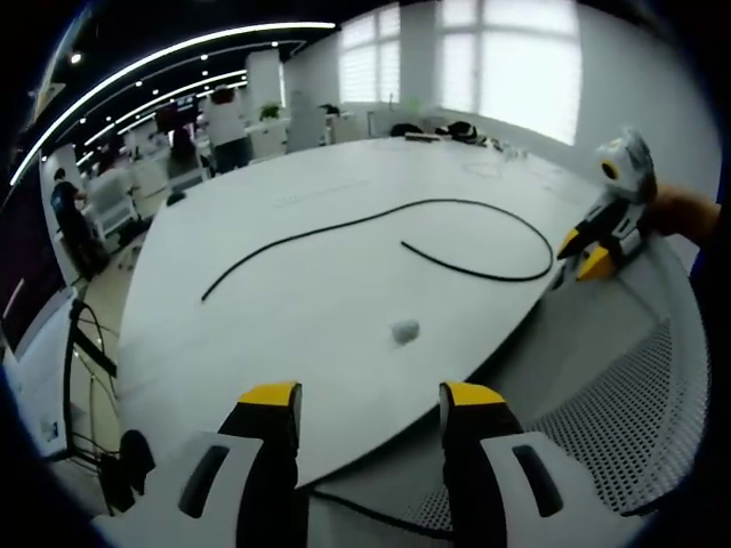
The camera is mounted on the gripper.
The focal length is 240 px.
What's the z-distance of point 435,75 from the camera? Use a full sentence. In camera coordinates, point 435,75 has a depth of 80.1 inches.
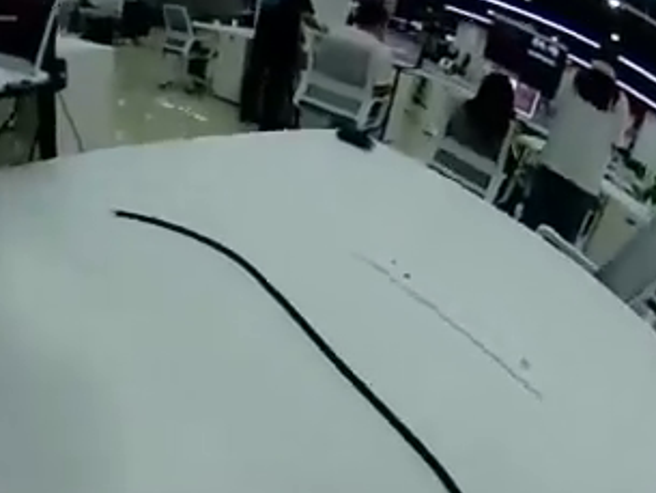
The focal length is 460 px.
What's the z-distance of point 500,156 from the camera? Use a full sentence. In camera coordinates, point 500,156 has a depth of 97.9 inches.
